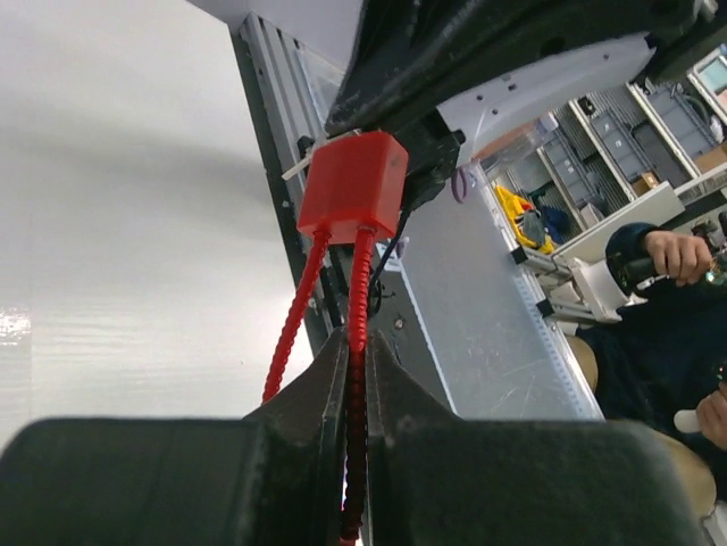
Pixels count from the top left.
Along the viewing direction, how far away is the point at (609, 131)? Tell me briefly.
Roughly 388.5 centimetres.
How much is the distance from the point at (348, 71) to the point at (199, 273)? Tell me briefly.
roughly 21.1 centimetres
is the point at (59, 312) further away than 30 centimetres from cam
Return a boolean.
false
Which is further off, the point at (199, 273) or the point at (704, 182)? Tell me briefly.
The more distant is the point at (704, 182).
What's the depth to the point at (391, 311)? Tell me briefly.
I'd say 46.4 centimetres.
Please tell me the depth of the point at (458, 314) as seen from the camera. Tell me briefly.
Close to 57.1 centimetres.
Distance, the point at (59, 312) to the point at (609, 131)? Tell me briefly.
Somewhere around 452.3 centimetres.
